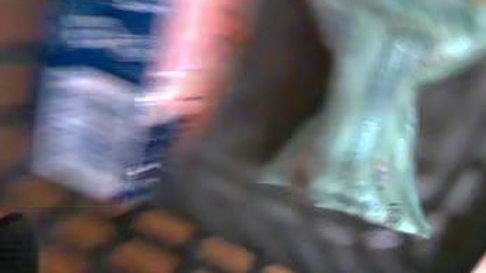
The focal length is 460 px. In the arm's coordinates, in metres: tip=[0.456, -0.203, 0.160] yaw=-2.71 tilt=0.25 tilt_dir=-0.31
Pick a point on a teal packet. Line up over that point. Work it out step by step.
Teal packet: pixel (383, 105)
Spot straight below the gripper: (332, 98)
Gap right in the picture ≈ 0.020 m
Gap up in the picture ≈ -0.002 m
Picture right, in the arm's axes = (cos(yaw), sin(yaw)) = (cos(-2.71), sin(-2.71)) = (-0.908, -0.418)
Picture up, in the arm's axes = (-sin(yaw), cos(yaw)) = (0.418, -0.908)
Move = gap right · picture right + gap up · picture up = 0.020 · (-0.908, -0.418) + (-0.002) · (0.418, -0.908) = (-0.019, -0.007) m
Target = tip + move = (0.456, -0.203) + (-0.019, -0.007) = (0.437, -0.210) m
Distance to move = √((-0.019)² + (-0.007)²) = 0.02025 m
Lined up before the move (within 0.02 m)? 0.02025 ≥ 0.02, so no
